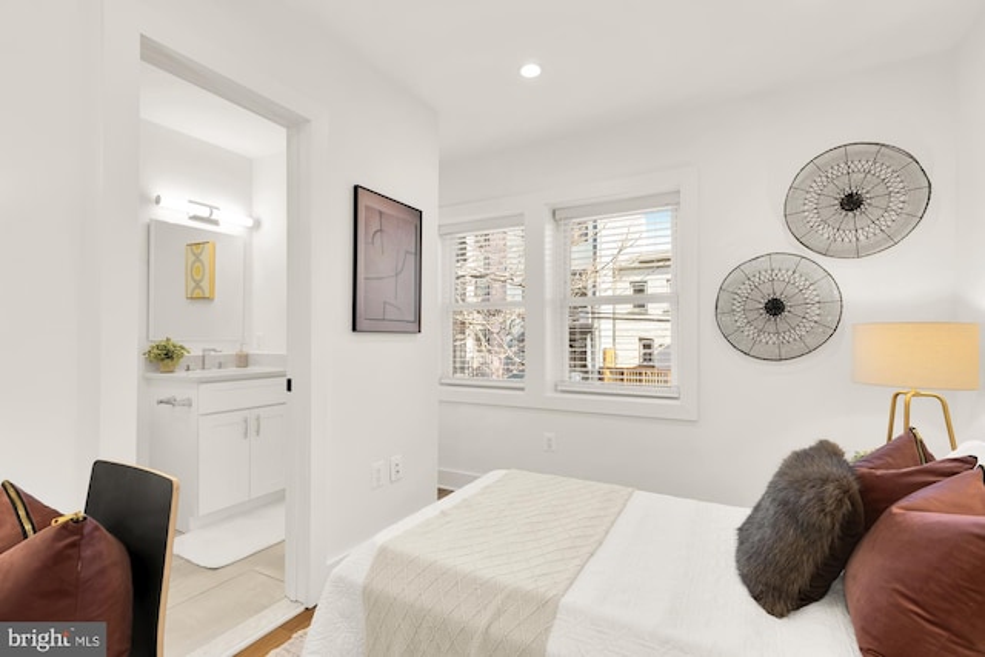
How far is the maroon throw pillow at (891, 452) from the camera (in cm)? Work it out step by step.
Endpoints: (856, 467), (918, 432)
Real size ≈ 20.5 cm
Size in the image = √((918 - 856)² + (467 - 432)²) = 71 px
Focal length ≈ 490 px
Distance from the camera = focal length × real size / size in the image = 490 × 20.5 / 71 = 141.5 cm
